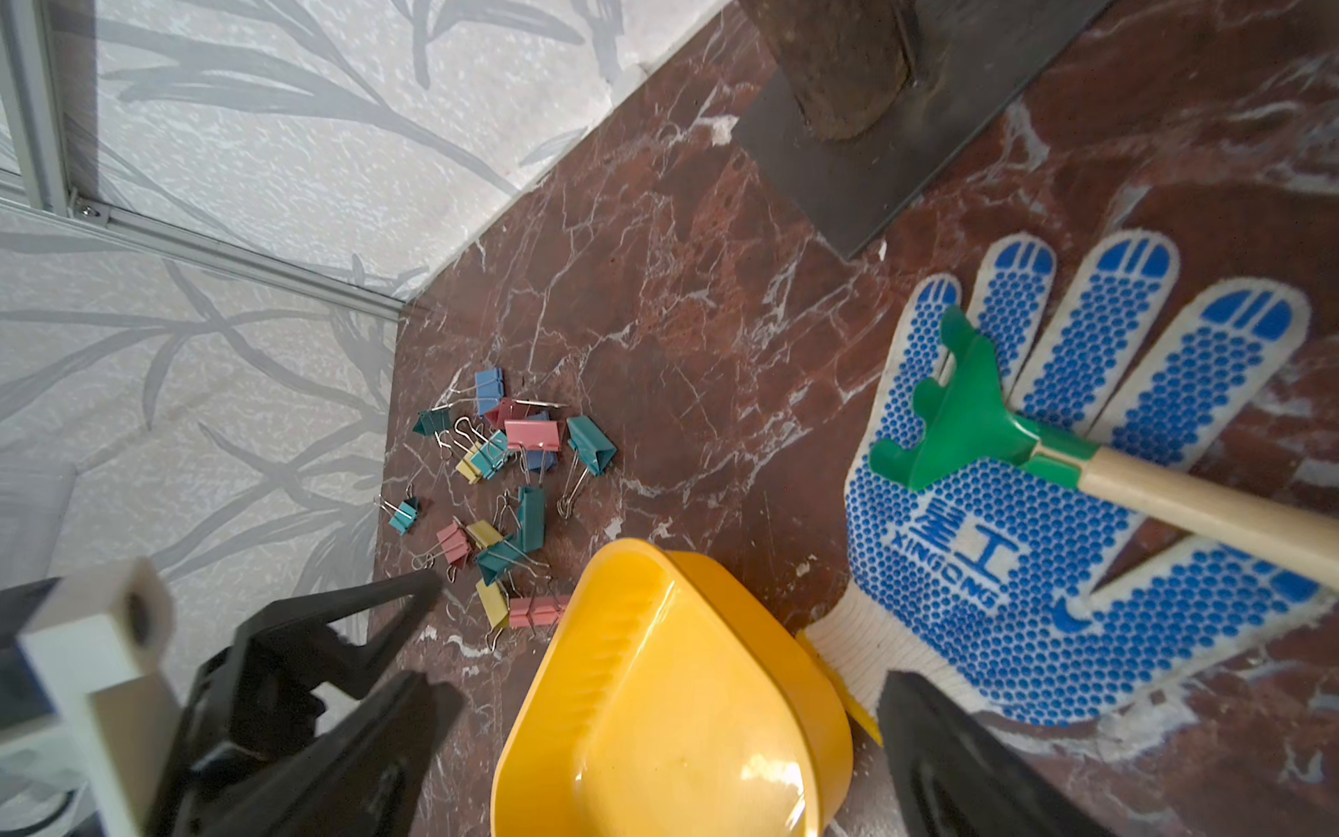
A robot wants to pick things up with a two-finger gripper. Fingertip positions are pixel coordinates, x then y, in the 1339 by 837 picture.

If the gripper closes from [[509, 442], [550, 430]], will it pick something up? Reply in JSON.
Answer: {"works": false, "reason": "slips"}

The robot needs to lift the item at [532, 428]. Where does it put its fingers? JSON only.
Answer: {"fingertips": [[517, 476], [548, 396]]}

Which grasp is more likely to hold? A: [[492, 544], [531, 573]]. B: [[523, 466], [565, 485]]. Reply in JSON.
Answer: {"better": "A", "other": "slips"}

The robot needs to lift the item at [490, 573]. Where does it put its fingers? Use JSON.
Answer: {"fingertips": [[507, 589], [524, 481]]}

